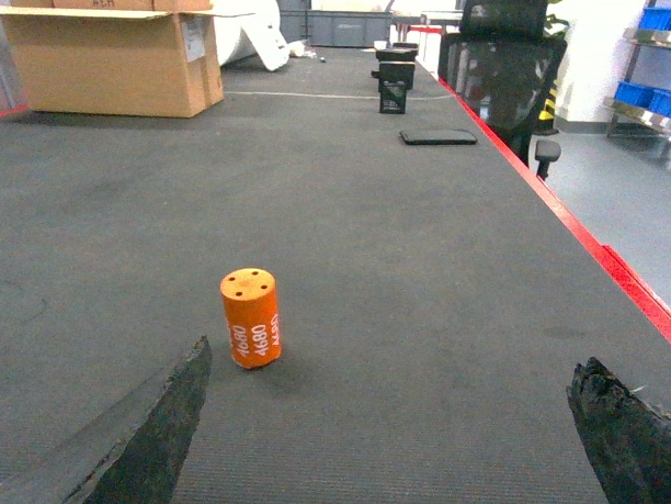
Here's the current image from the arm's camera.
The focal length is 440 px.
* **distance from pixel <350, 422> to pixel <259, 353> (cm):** 10
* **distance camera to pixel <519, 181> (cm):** 82
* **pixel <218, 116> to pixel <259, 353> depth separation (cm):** 81
